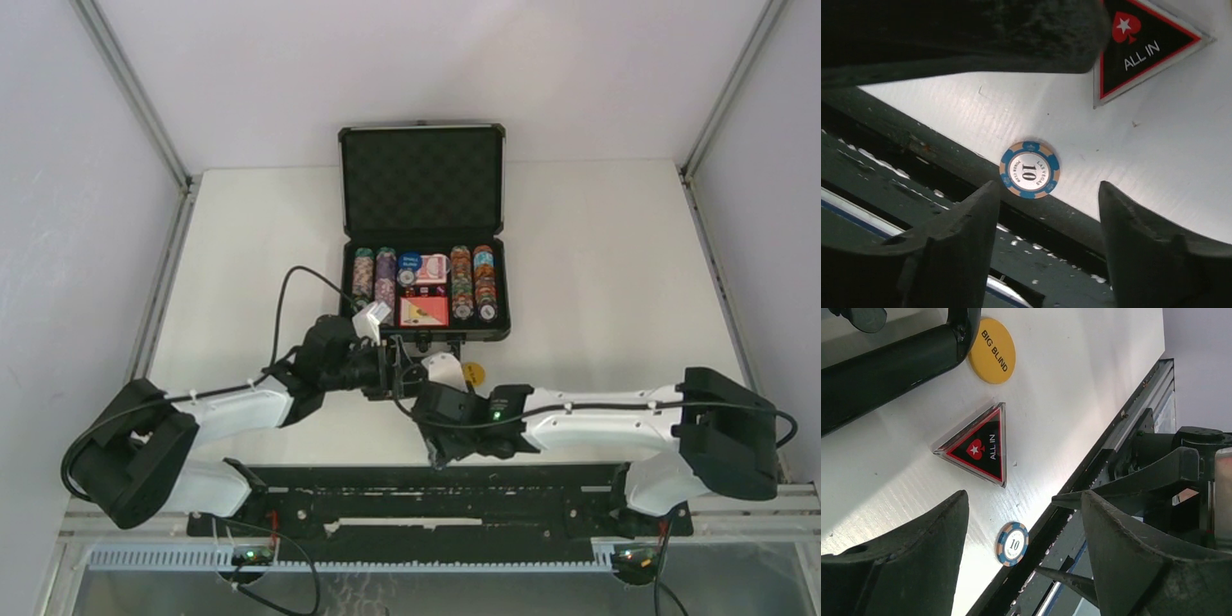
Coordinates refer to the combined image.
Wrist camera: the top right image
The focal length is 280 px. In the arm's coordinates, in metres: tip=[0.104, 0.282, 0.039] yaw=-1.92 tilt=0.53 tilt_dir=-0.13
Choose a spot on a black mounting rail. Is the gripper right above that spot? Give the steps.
Black mounting rail: at (888, 181)
Going straight down, the gripper lands at: (1055, 162)
Error right in the picture ≈ -0.122 m
Error up in the picture ≈ -0.021 m
Picture right, in the arm's axes = (cos(yaw), sin(yaw)) = (cos(-1.92), sin(-1.92)) = (-0.342, -0.940)
Picture up, in the arm's axes = (-sin(yaw), cos(yaw)) = (0.940, -0.342)
Move = error right * picture right + error up * picture up = -0.122 * (-0.342, -0.940) + (-0.021) * (0.940, -0.342) = (0.022, 0.122) m
Target = tip + move = (0.104, 0.282) + (0.022, 0.122) = (0.126, 0.404) m
Distance to move = sqrt(0.022^2 + 0.122^2) = 0.124 m
Lined up (within 0.02 m)? 0.124 >= 0.02, so no
